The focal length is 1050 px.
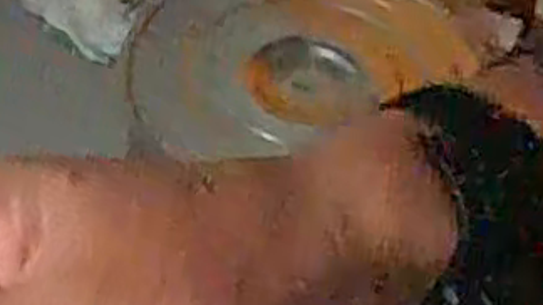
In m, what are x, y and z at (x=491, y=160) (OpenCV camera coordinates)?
(0.062, 0.002, 0.308)

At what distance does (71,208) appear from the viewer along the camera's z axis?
254 millimetres

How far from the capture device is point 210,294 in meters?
0.255

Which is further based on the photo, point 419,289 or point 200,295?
point 419,289

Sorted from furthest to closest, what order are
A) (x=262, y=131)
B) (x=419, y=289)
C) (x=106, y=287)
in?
(x=262, y=131) → (x=419, y=289) → (x=106, y=287)

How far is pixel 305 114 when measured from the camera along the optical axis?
1.325 metres

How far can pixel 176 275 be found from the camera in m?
0.252

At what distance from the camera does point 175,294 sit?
251mm

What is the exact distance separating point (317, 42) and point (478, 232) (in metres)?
1.054

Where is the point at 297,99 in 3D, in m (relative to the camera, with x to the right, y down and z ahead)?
(0.032, -0.065, 1.315)

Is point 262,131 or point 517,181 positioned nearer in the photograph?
point 517,181

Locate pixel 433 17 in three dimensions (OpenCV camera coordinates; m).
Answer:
(0.203, -0.171, 1.358)

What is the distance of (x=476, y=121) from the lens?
0.309 metres

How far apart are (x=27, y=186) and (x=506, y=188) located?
0.135m

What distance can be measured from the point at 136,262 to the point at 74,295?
0.017 metres

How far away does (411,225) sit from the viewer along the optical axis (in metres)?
0.302

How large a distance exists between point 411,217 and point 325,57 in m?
1.046

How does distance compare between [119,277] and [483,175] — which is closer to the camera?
[119,277]

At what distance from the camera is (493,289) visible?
304 millimetres

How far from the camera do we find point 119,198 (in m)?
0.255

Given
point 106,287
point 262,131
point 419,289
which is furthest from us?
point 262,131

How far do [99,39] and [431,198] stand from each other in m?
1.755
